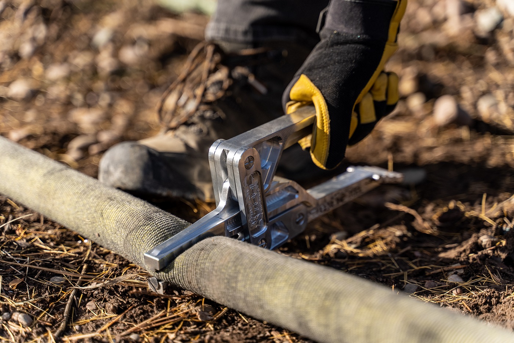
The scene depth at the work boot is 92.1 cm.
The scene depth at the small gravel stone at column 449, row 112 is 107.0 cm.
The width of the small gravel stone at column 449, row 112 is 4.4 cm.
The distance of the work boot at column 203, row 118 from the small gravel stone at column 449, row 112 is about 38.2 cm.
The true length of the small gravel stone at column 449, row 112, not its pixel size, is 6.2 cm.
